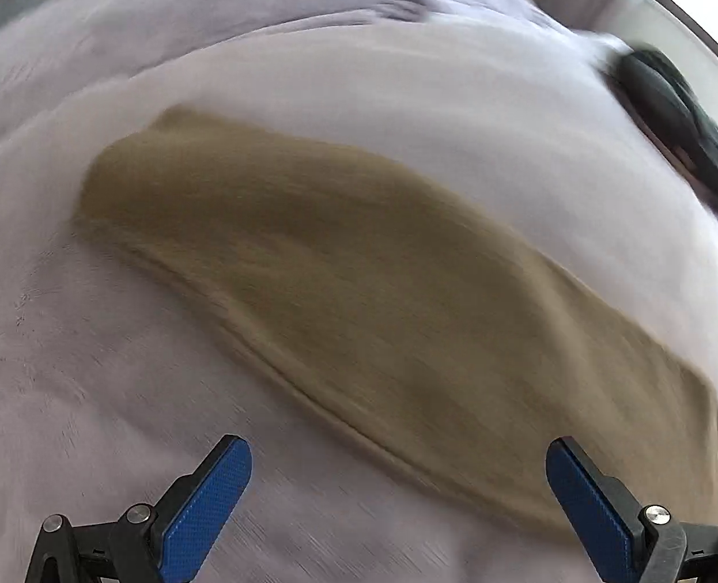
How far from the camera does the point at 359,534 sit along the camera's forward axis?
0.092 meters

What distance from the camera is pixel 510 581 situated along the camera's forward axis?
8.8 cm

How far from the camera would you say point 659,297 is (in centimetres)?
17.7

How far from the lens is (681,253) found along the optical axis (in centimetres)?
21.2

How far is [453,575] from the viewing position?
8.8 centimetres

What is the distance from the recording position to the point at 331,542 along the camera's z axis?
0.294ft

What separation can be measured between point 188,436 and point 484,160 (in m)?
0.189

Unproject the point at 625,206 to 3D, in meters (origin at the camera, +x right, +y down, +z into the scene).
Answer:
(0.193, -0.070, 0.204)

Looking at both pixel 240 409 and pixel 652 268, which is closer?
pixel 240 409

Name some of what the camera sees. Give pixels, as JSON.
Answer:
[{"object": "long tan sleeve", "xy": [337, 300]}]

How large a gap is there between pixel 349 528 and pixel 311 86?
0.213 metres

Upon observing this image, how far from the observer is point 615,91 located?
0.380 metres

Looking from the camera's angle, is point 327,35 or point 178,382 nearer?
point 178,382

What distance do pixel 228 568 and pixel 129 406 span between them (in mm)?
63

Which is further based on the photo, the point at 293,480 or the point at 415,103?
the point at 415,103

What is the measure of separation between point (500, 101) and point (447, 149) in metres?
0.092

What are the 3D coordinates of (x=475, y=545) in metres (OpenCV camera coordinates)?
(0.039, 0.086, 0.094)

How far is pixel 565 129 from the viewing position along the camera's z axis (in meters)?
0.226
